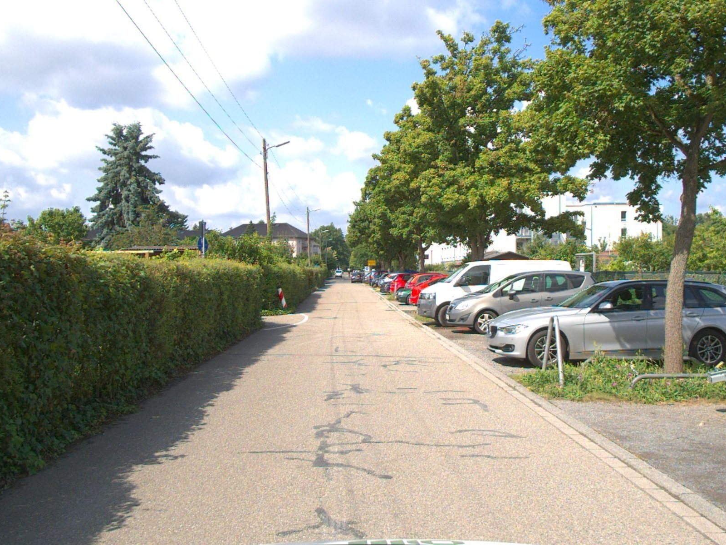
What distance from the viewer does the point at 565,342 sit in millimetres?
12194

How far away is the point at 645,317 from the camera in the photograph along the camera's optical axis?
12254mm

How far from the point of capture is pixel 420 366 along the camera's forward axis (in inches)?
487

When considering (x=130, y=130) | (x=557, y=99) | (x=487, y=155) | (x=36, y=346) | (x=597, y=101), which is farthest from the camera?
(x=130, y=130)

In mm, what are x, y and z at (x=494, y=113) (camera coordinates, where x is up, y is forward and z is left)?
(5005, 24139, -4353)

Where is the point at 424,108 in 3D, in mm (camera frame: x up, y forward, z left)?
(4932, 23148, -1936)

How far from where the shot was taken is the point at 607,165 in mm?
12358

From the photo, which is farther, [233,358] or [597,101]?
[233,358]

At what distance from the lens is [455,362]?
13.0 m

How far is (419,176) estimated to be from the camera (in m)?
23.6

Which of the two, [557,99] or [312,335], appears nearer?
[557,99]

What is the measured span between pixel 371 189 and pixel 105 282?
35210 mm

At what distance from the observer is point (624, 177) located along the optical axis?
1310cm

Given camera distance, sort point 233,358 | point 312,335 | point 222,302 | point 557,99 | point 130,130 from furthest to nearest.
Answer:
point 130,130
point 312,335
point 222,302
point 233,358
point 557,99

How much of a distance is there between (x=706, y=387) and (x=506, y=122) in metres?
14.9

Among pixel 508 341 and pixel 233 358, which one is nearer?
pixel 508 341

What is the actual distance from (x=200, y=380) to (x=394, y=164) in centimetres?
1462

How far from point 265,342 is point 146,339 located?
747 cm

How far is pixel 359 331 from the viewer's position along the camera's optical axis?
65.7 ft

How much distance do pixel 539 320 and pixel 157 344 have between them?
623 cm

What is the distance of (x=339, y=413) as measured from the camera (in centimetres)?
810

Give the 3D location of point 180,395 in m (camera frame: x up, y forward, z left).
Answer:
(-1.47, 9.24, 2.29)

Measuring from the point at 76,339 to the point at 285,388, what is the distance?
3.73m
